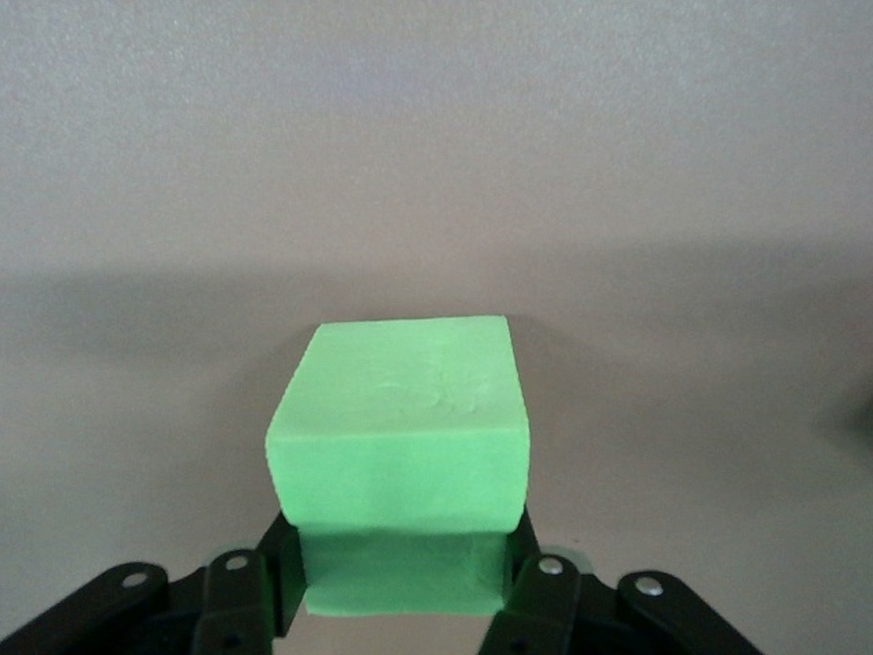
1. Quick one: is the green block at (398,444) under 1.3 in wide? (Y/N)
N.
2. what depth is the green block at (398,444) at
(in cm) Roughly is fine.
11 cm.
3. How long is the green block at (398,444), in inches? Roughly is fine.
3 in.
